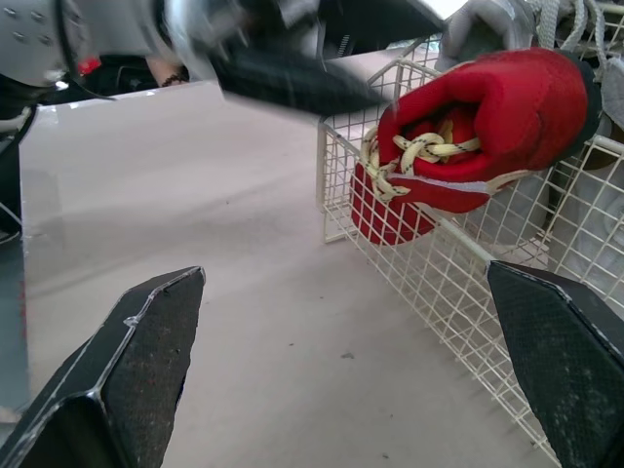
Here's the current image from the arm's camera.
Report the depth value at the spot at pixel x=224, y=243.
A) 54.8 cm
B) 33.0 cm
B) 33.0 cm
I'd like to know how much farther the spot at pixel x=338, y=349 is than the spot at pixel x=460, y=136 from where the camera is.
A) 1.5 cm
B) 5.0 cm
C) 9.1 cm
D) 2.7 cm
C) 9.1 cm
Out of the spot at pixel x=67, y=374 and the spot at pixel x=505, y=133, which is closer in?
A) the spot at pixel x=505, y=133
B) the spot at pixel x=67, y=374
B) the spot at pixel x=67, y=374
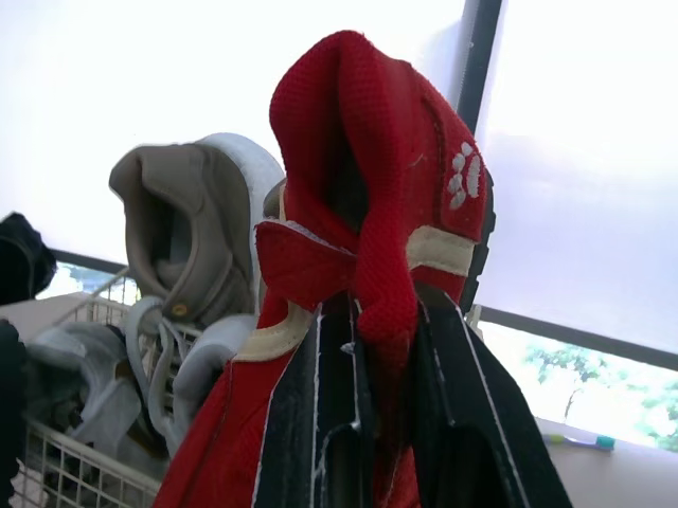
Report the depth value at the spot at pixel x=57, y=466.
A) 14.9 cm
B) 10.3 cm
C) 21.6 cm
D) 7.2 cm
C) 21.6 cm
Out of the spot at pixel x=225, y=352 and the spot at pixel x=72, y=337, which is closer in?
A) the spot at pixel x=72, y=337
B) the spot at pixel x=225, y=352
B) the spot at pixel x=225, y=352
